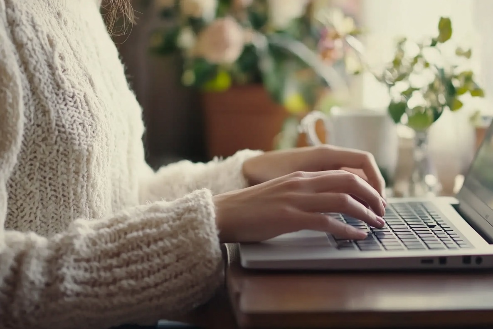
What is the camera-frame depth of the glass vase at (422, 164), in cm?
109.5
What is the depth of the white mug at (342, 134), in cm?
116.1
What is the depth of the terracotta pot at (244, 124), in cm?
176.2
